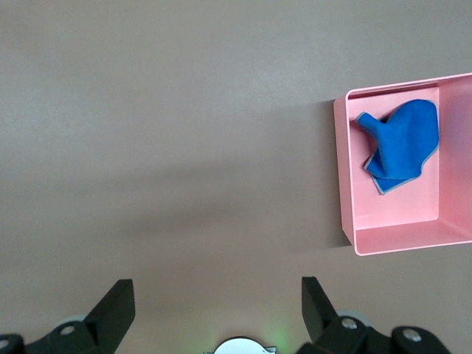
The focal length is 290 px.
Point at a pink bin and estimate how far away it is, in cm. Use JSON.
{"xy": [426, 213], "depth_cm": 64.5}
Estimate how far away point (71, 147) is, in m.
0.63
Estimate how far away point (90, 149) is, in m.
0.63
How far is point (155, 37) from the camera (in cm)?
58.1
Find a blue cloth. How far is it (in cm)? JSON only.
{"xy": [407, 138], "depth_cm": 58.7}
